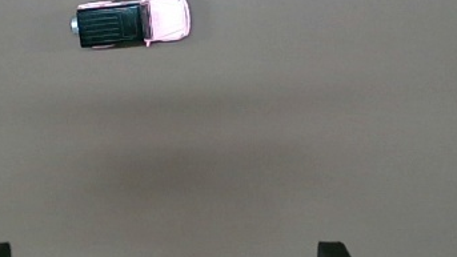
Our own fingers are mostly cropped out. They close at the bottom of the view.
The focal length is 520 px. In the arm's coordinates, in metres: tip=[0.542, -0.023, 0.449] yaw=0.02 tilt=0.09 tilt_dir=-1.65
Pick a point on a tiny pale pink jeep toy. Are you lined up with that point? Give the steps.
Tiny pale pink jeep toy: pixel (160, 19)
Where the gripper would land: (193, 38)
Gap right in the picture ≈ -0.035 m
Gap up in the picture ≈ 0.028 m
Picture right, in the arm's axes = (cos(yaw), sin(yaw)) = (cos(0.02), sin(0.02)) = (1.000, 0.020)
Picture up, in the arm's axes = (-sin(yaw), cos(yaw)) = (-0.020, 1.000)
Move = gap right × picture right + gap up × picture up = -0.035 × (1.000, 0.020) + 0.028 × (-0.020, 1.000) = (-0.036, 0.027) m
New position = tip + move = (0.542, -0.023) + (-0.036, 0.027) = (0.506, 0.004) m
Length of the move = √((-0.036)² + 0.027²) = 0.045 m
Lined up (within 0.02 m)? 0.045 ≥ 0.02, so no
